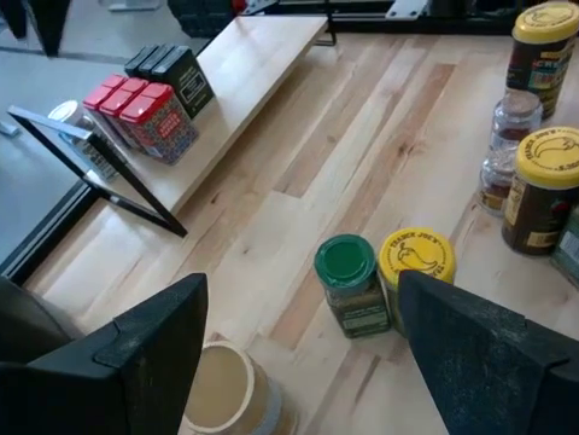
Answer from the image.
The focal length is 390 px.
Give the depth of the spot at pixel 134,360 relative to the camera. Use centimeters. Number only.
6.1
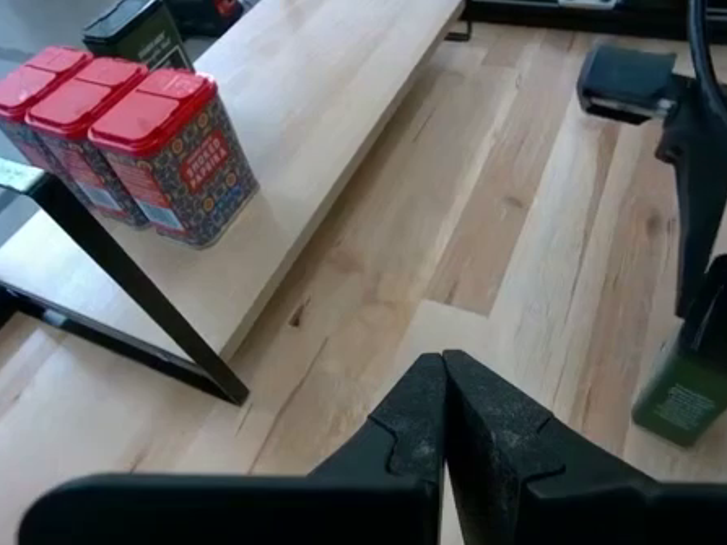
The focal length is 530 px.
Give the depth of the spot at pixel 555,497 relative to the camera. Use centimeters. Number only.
5.0
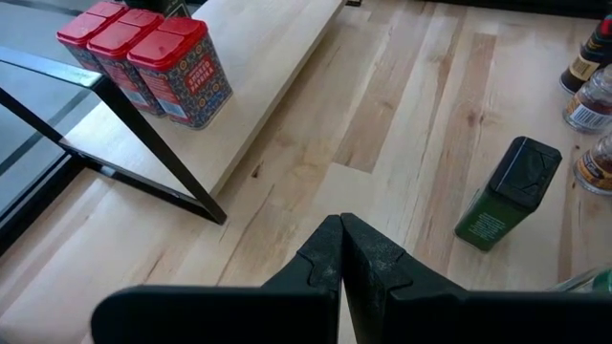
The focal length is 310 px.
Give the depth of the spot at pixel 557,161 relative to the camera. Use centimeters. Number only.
20.9
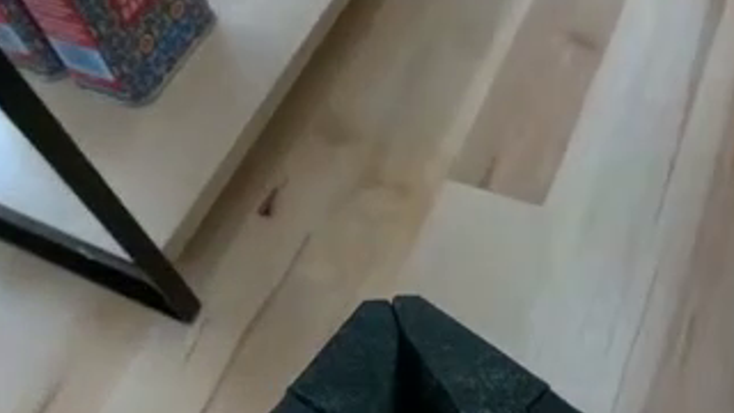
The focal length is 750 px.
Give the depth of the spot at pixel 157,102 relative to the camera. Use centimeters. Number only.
32.5
